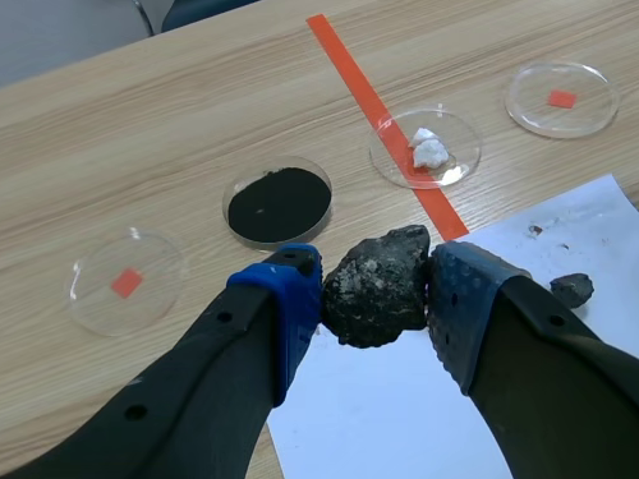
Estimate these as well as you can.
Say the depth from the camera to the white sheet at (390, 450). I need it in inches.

I'd say 11.5 in.

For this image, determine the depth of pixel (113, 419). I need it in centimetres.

It's about 7.1 cm away.

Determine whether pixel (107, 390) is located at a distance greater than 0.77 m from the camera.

no

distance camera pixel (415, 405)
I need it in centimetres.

The camera is 30.4 cm from pixel (415, 405).

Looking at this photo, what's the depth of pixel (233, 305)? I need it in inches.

The camera is 4.1 in from pixel (233, 305).

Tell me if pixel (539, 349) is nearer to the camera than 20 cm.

yes

